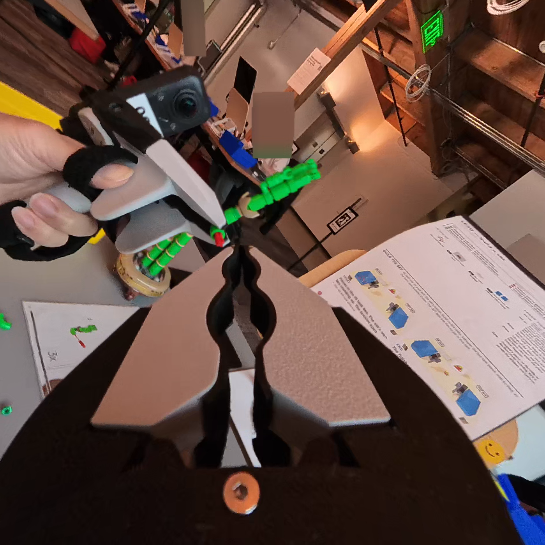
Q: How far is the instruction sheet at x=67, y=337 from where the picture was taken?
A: The camera is 38.1cm from the instruction sheet at x=67, y=337.
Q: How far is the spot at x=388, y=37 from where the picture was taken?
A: The camera is 513.1cm from the spot at x=388, y=37.
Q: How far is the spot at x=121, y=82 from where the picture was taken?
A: The camera is 365.1cm from the spot at x=121, y=82.
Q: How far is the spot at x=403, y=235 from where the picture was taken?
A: The camera is 54.4cm from the spot at x=403, y=235.
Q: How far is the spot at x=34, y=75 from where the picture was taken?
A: The camera is 230.0cm from the spot at x=34, y=75.
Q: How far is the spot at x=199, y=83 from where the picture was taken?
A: The camera is 25.3cm from the spot at x=199, y=83.
